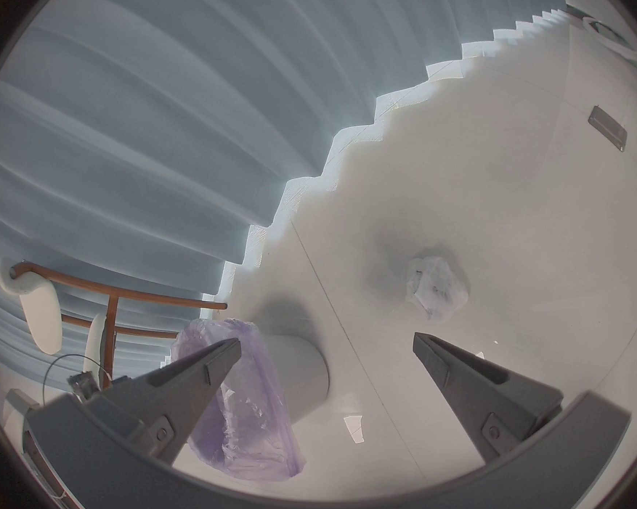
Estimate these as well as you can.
Depth reading at the point at (492, 264) in cm?
23.1 centimetres.

How far from the camera would you say the point at (280, 88) is in cm?
33.2 centimetres.

What is the distance between the camera and the point at (411, 356) in cm?
27.4 centimetres.

From the point at (492, 264), how far is the point at (248, 373) in cm?
38.7 centimetres.

please estimate depth for the point at (218, 283)
Give it in cm.
68.1 centimetres.

Tell me how far into the scene the point at (177, 307) sits, measured from the camera. Give it in cm.
65.2 centimetres.

distance from camera to the point at (248, 373) in cm?
19.9 centimetres.

Say whether the point at (410, 149) is located less than 70 centimetres from the camera that shot this. Write 1 for yes and 0 for no.
1

